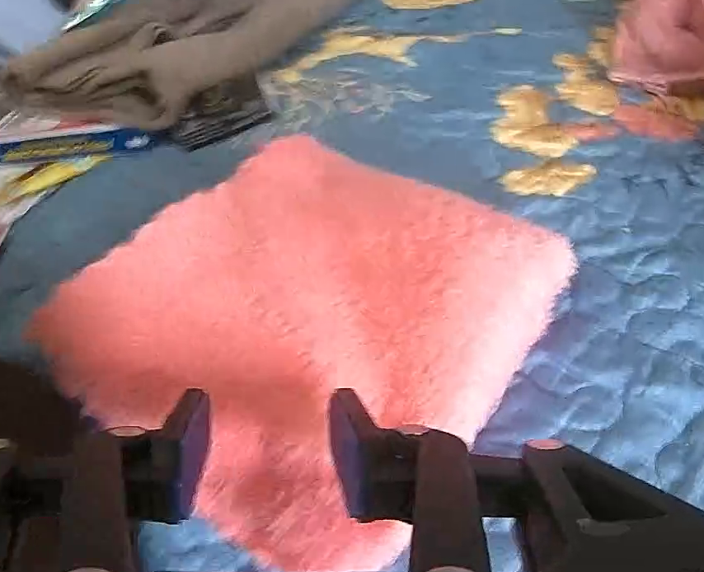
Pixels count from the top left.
distance camera to the point at column 513, row 288 (cm)	19.8
distance from camera to the point at column 573, row 438 (cm)	19.4
3D distance between the point at column 567, row 533 and the point at column 213, row 161 (cm)	33.0
